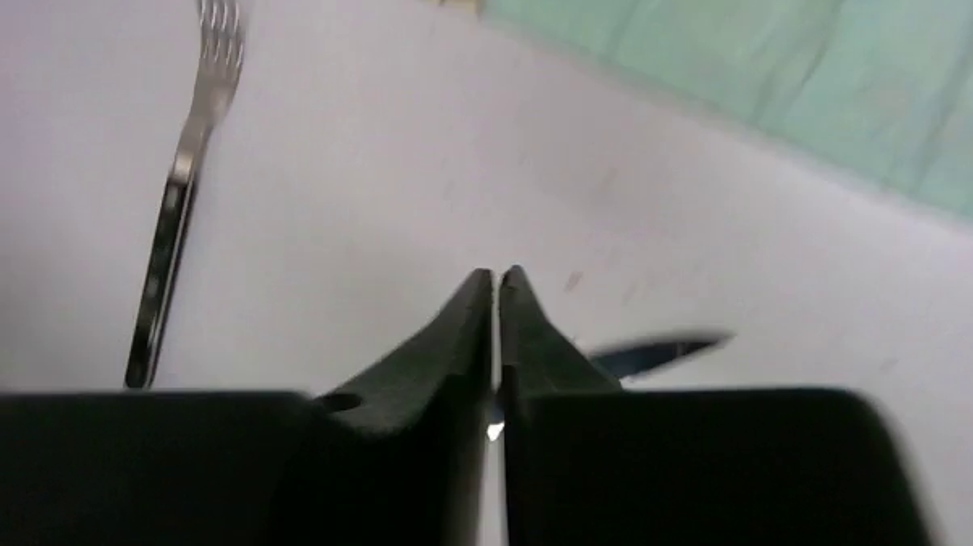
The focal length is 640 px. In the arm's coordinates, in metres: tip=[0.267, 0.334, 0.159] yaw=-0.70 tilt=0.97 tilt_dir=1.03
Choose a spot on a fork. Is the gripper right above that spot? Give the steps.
Fork: at (220, 23)
Spot straight below the gripper: (577, 267)
Offset right in the picture ≈ -0.178 m
Offset up in the picture ≈ 0.122 m
Picture right, in the arm's axes = (cos(yaw), sin(yaw)) = (cos(-0.70), sin(-0.70)) = (0.765, -0.644)
Picture up, in the arm's axes = (-sin(yaw), cos(yaw)) = (0.644, 0.765)
Move = offset right * picture right + offset up * picture up = -0.178 * (0.765, -0.644) + 0.122 * (0.644, 0.765) = (-0.058, 0.208) m
Target = tip + move = (0.267, 0.334) + (-0.058, 0.208) = (0.209, 0.542) m
Distance to move = sqrt((-0.058)^2 + 0.208^2) = 0.216 m
Lined up (within 0.02 m)? 0.216 >= 0.02, so no
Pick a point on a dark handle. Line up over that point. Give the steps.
Dark handle: at (170, 233)
Spot straight below the gripper: (577, 267)
Offset right in the picture ≈ -0.204 m
Offset up in the picture ≈ 0.017 m
Picture right, in the arm's axes = (cos(yaw), sin(yaw)) = (cos(-0.70), sin(-0.70)) = (0.765, -0.644)
Picture up, in the arm's axes = (-sin(yaw), cos(yaw)) = (0.644, 0.765)
Move = offset right * picture right + offset up * picture up = -0.204 * (0.765, -0.644) + 0.017 * (0.644, 0.765) = (-0.145, 0.144) m
Target = tip + move = (0.267, 0.334) + (-0.145, 0.144) = (0.122, 0.478) m
Distance to move = sqrt((-0.145)^2 + 0.144^2) = 0.204 m
Lined up before moving (within 0.02 m)? 0.204 >= 0.02, so no
